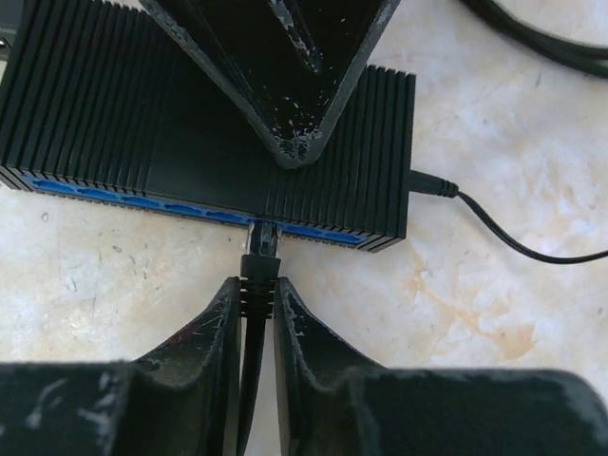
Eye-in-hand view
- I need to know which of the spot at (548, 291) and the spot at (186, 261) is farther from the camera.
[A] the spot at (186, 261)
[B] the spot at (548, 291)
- [B]
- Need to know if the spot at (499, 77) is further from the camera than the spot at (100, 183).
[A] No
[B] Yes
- [B]
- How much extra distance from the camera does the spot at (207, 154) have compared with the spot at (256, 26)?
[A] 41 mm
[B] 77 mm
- [A]
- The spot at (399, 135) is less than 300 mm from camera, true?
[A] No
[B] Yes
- [B]
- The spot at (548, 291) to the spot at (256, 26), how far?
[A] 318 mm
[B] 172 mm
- [B]
